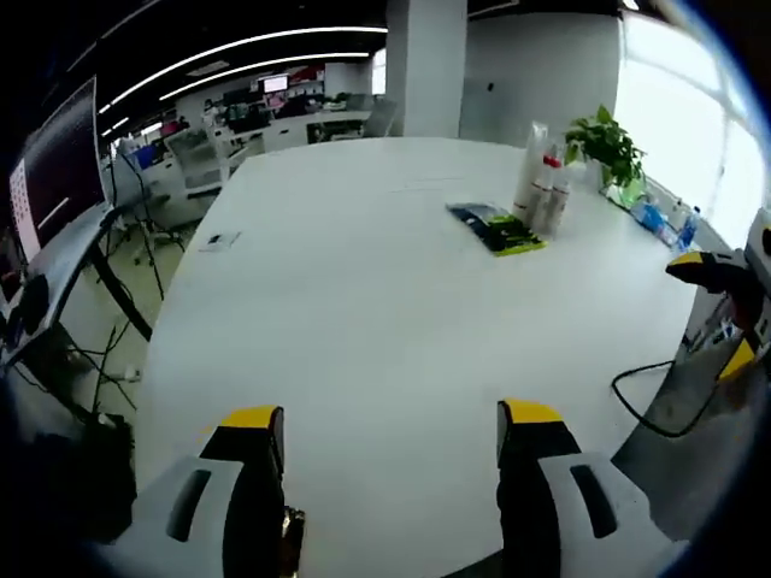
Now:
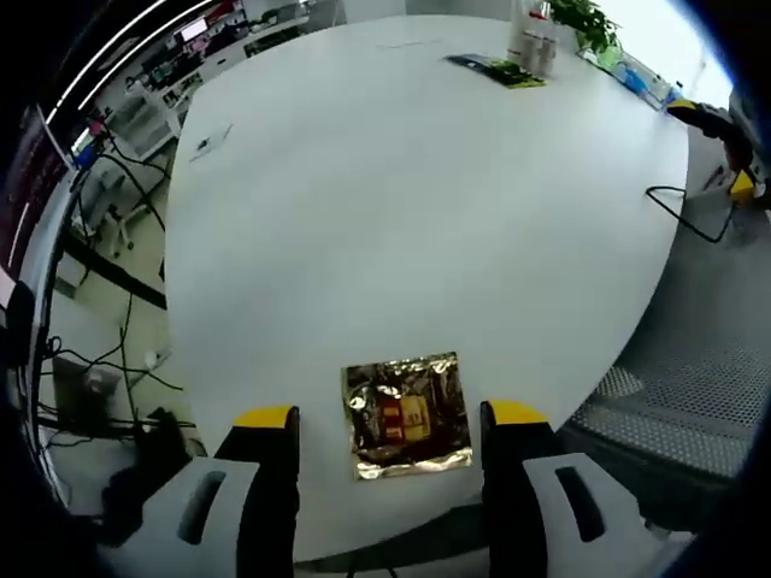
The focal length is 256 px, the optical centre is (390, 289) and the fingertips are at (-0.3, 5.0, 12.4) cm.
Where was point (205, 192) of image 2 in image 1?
[202, 293]
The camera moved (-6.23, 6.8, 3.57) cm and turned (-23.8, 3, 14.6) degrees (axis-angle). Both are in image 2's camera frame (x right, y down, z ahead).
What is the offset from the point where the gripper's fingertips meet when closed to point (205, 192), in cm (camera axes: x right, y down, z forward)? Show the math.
In image 1: (202, 293)
Lens distortion: too large to triangulate
Estimated depth ≈ 20.3 cm
Right of the camera ≈ -19.5 cm
Down from the camera ≈ -10.2 cm
From the fingertips = (right, down, depth) − fingertips = (-19.5, -10.2, 20.3) − (-0.3, 5.0, 12.4) = (-19.2, -15.2, 7.9) cm
Between the fingers? no
